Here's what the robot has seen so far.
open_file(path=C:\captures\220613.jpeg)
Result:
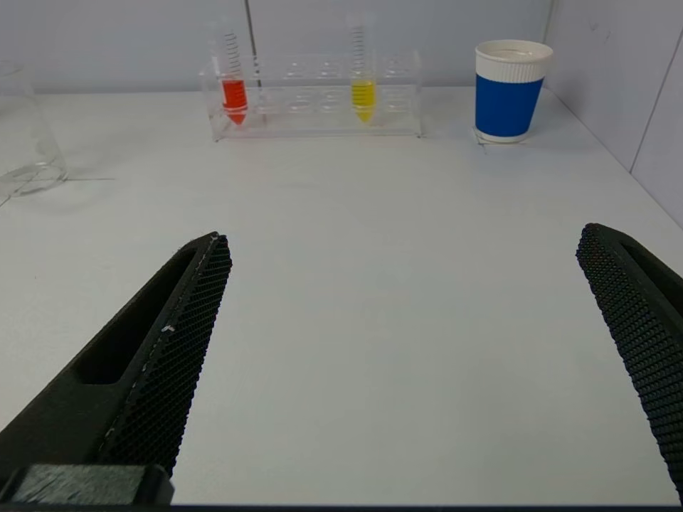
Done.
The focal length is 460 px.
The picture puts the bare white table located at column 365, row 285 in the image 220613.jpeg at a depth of thirteen inches.
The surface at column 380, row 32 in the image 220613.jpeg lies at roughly twenty-five inches from the camera.
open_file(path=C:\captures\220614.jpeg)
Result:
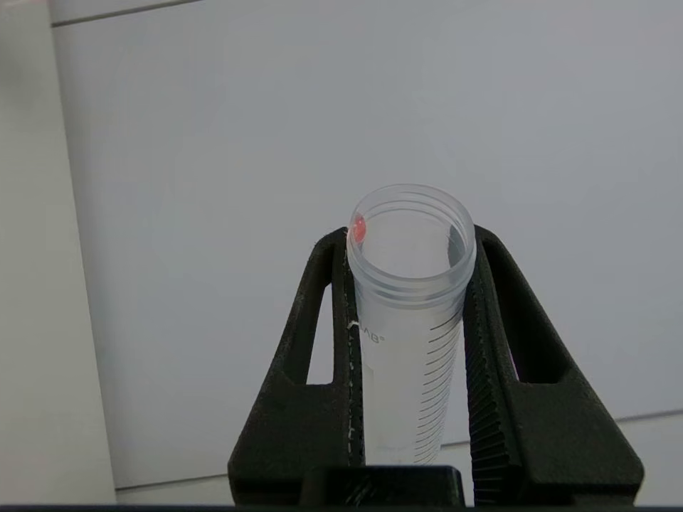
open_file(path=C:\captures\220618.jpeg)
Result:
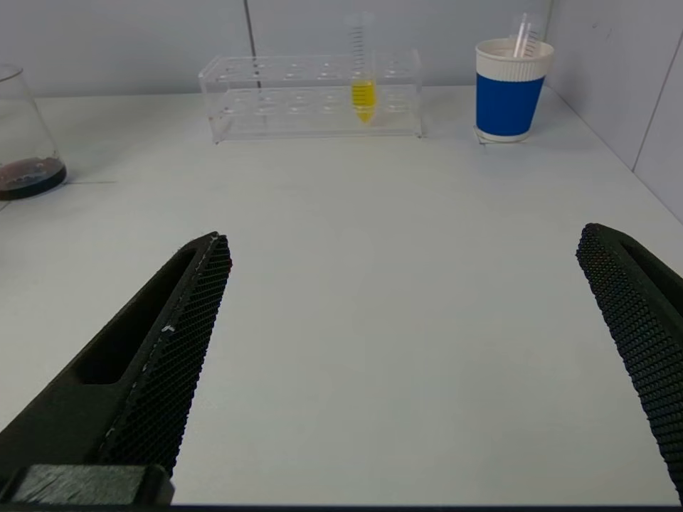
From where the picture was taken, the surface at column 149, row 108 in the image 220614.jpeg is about sixteen inches away.
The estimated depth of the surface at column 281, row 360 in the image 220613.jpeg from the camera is eleven inches.
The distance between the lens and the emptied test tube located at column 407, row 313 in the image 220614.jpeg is six inches.
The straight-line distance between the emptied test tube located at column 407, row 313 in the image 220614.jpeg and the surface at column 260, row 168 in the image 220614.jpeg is eleven inches.
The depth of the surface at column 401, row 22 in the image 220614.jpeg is fifteen inches.
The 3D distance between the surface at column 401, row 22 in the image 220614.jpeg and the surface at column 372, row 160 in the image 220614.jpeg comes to five inches.
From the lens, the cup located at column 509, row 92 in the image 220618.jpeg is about eighteen inches away.
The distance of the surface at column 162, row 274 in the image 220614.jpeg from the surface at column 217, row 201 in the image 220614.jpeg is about three inches.
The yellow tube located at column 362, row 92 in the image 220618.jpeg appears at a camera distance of twenty inches.
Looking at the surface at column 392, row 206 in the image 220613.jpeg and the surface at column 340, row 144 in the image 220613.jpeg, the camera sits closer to the surface at column 392, row 206 in the image 220613.jpeg.
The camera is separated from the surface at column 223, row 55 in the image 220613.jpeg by twenty inches.
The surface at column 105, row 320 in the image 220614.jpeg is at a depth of sixteen inches.
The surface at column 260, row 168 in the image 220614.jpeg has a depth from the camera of fifteen inches.
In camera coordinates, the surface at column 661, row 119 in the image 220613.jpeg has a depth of fifteen inches.
